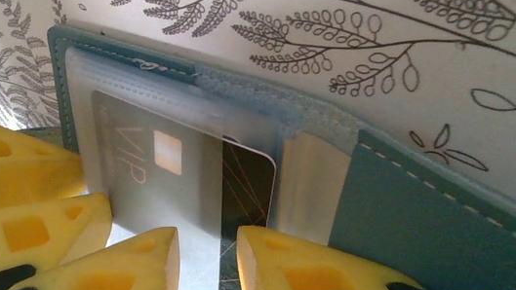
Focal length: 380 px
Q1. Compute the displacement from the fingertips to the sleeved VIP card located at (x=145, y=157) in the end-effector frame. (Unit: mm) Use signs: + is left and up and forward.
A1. (18, 14, 17)

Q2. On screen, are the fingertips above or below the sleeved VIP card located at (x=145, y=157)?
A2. below

